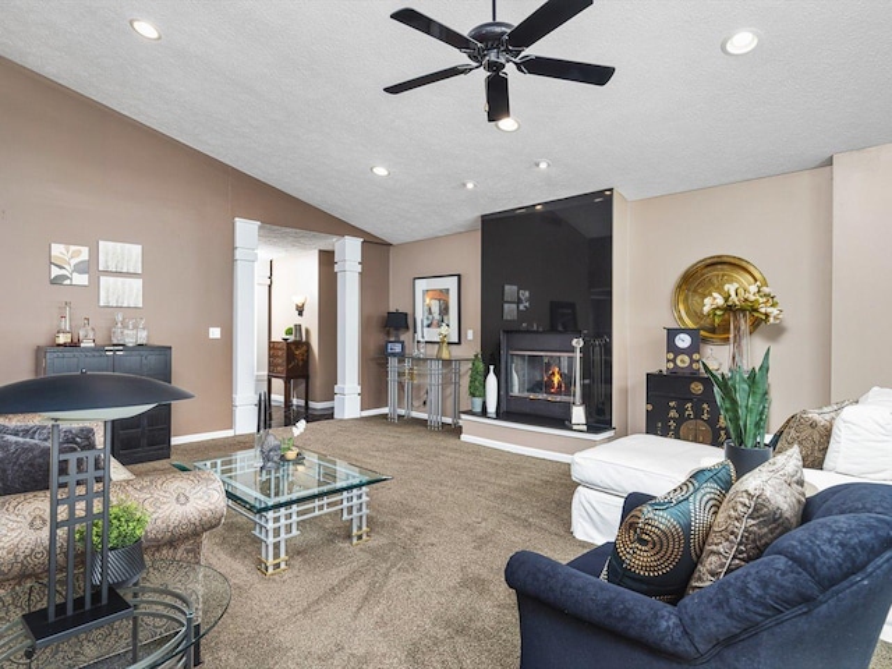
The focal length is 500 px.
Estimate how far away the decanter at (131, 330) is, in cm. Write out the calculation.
Edge pixels: (130, 318), (130, 346)
Physical span ≈ 27.6 cm
Apparent span = 346 − 318 = 28 px
Depth = focal length × physical span ÷ apparent span = 500 × 27.6 ÷ 28 = 492.9 cm
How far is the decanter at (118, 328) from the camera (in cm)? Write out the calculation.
Edge pixels: (117, 311), (117, 345)
Physical span ≈ 33.0 cm
Apparent span = 345 − 311 = 34 px
Depth = focal length × physical span ÷ apparent span = 500 × 33.0 ÷ 34 = 485.3 cm
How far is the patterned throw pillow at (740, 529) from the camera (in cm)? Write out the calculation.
Edge pixels: (687, 585), (807, 488)
Physical span ≈ 34.1 cm
Apparent span = √((807 − 687)² + (585 − 488)²) = 154 px
Depth = focal length × physical span ÷ apparent span = 500 × 34.1 ÷ 154 = 110.7 cm
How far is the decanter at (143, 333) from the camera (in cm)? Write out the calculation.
Edge pixels: (142, 317), (142, 345)
Physical span ≈ 28.0 cm
Apparent span = 345 − 317 = 28 px
Depth = focal length × physical span ÷ apparent span = 500 × 28.0 ÷ 28 = 500.0 cm
